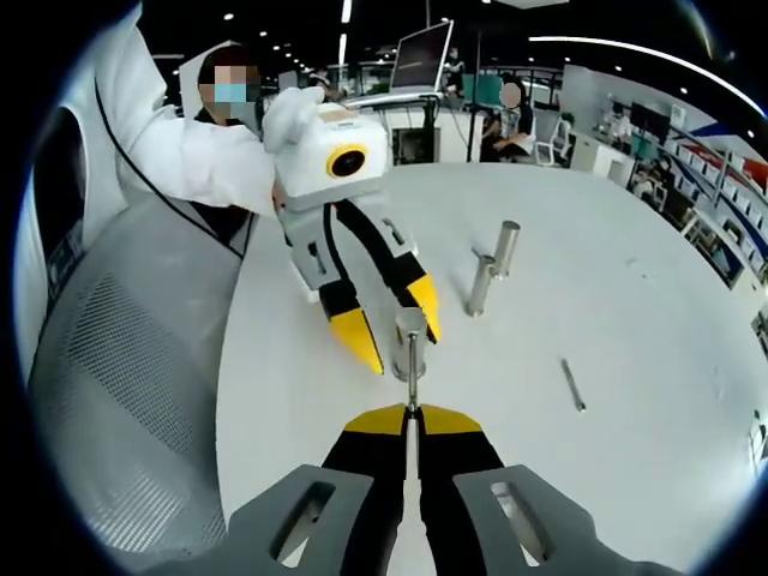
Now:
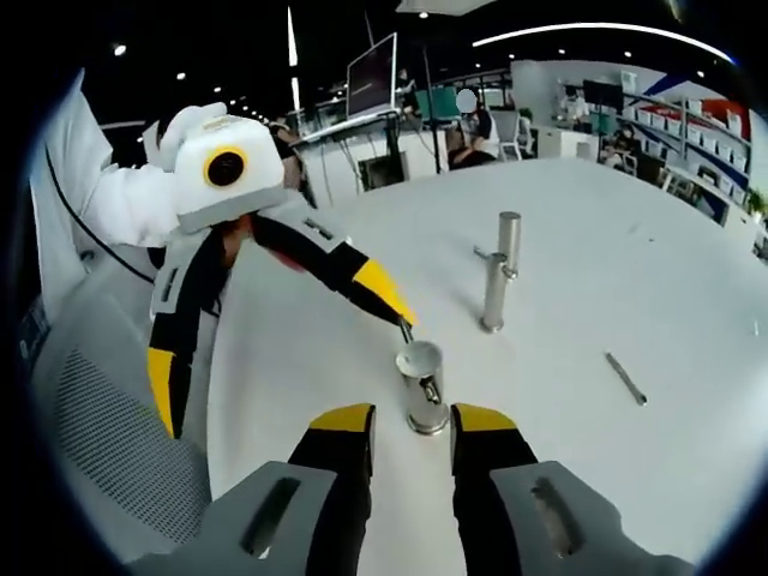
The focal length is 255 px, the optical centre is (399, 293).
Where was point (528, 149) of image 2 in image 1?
[563, 153]
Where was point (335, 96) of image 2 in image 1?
[381, 58]
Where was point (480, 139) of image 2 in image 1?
[517, 133]
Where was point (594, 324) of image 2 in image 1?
[560, 332]
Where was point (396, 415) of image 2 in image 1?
[386, 361]
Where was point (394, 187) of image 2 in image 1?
[424, 167]
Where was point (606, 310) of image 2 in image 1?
[576, 324]
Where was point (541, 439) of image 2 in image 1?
[489, 408]
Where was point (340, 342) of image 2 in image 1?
hidden
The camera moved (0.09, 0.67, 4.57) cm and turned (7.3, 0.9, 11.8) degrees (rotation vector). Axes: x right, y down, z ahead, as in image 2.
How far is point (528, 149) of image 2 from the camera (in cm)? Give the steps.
In image 1: (563, 153)
Lens distortion: too large to triangulate
Depth ≈ 268.5 cm
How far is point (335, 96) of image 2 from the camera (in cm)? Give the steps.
In image 1: (381, 58)
Lens distortion: too large to triangulate
Depth ≈ 356.5 cm
